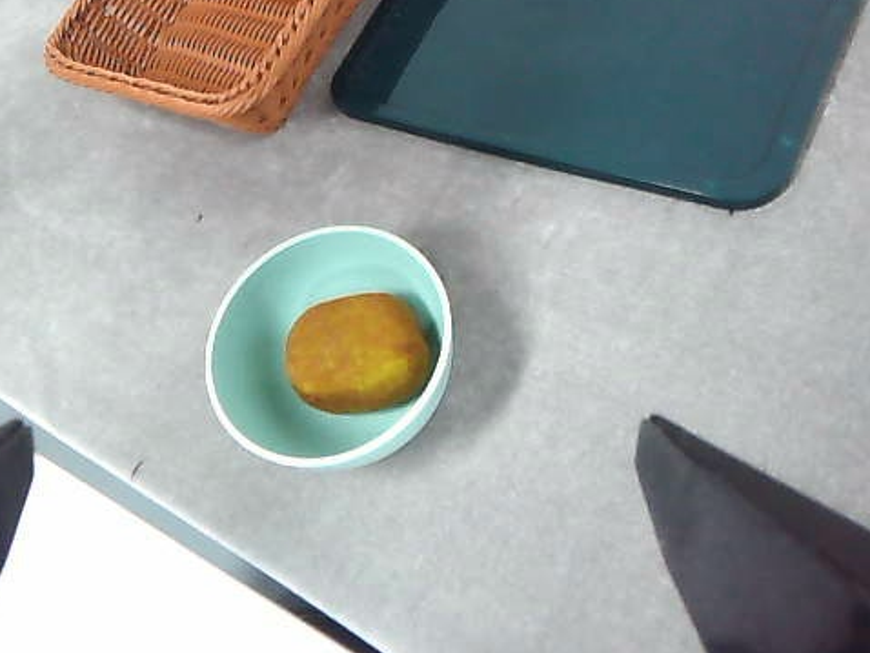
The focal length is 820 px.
- lateral offset of the bowl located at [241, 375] from the gripper fingers? Tell me briefly.
- Roughly 4.7 cm left.
- How far does the plate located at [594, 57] sit to either side of the jaws? Tell me briefly.
- For the plate: 14.6 cm right.
- wrist cam: the plate above or below the jaws' center line, how far
Answer in a sentence.
- Moving 0.4 cm up aligns it.
